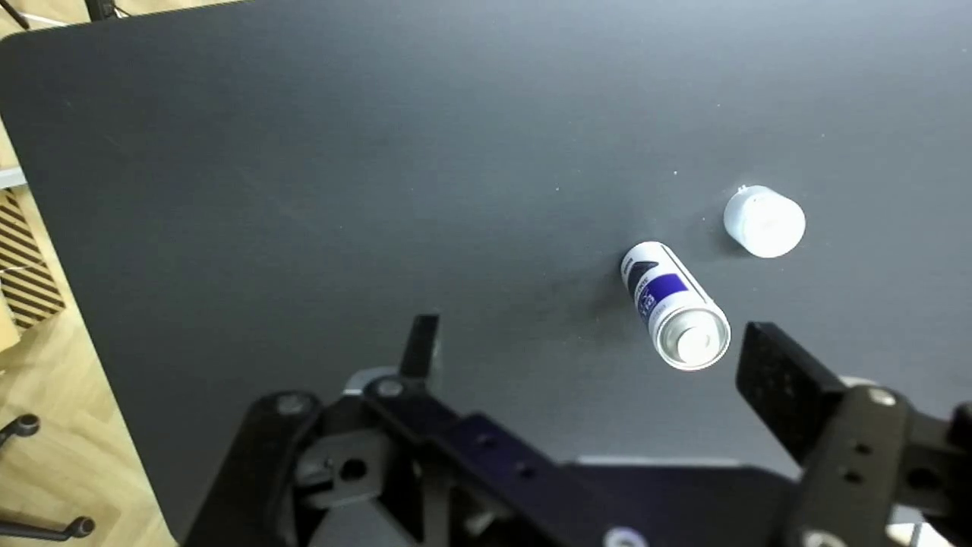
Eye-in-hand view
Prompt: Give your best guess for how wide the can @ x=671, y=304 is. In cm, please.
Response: 5.6 cm

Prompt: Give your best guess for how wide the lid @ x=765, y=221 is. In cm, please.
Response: 6.0 cm

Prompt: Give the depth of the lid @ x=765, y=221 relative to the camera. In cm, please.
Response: 52.0 cm

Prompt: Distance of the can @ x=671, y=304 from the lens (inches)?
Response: 18.6 in

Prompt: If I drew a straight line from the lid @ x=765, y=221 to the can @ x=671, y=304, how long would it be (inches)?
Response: 5.4 in

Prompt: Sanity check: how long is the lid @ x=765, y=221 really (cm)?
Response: 8.5 cm

